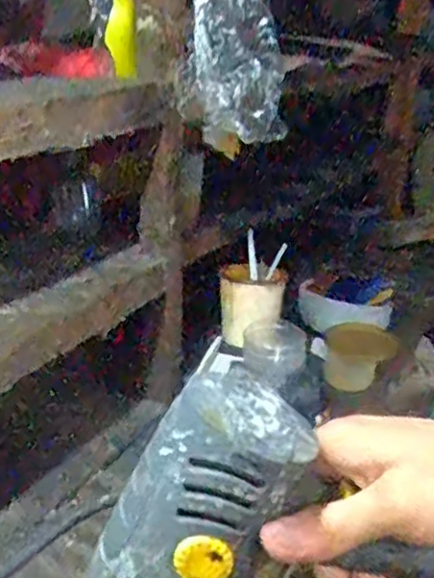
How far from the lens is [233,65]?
695mm

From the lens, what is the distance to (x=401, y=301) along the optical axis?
1.043 m

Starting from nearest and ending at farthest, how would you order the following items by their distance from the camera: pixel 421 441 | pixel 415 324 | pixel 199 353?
pixel 421 441
pixel 199 353
pixel 415 324

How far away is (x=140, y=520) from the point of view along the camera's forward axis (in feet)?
1.063

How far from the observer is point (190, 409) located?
1.024 feet

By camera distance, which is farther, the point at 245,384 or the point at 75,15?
the point at 75,15

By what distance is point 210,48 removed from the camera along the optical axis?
0.698 meters

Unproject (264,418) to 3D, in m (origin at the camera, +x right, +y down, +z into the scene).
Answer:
(0.022, 0.061, 0.326)

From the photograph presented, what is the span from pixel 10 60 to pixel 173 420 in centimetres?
61.8

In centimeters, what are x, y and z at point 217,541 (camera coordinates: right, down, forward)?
(0.0, 11.2, 30.8)

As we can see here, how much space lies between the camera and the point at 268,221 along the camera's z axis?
96.4 centimetres

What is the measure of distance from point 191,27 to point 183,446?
512 millimetres

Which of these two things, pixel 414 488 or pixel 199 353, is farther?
pixel 199 353

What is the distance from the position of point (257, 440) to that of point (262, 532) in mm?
43

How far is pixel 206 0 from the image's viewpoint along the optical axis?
0.688 m

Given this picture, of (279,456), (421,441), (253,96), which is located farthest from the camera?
(253,96)

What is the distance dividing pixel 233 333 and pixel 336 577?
632 millimetres

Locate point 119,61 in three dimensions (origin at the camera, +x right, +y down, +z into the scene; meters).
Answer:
(-0.108, -0.250, 0.751)

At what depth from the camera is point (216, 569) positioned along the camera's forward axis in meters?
0.310

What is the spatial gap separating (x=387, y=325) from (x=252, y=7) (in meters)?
0.563

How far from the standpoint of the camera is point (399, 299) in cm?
103.9

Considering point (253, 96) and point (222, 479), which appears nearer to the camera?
point (222, 479)

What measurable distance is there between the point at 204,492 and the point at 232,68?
19.67 inches
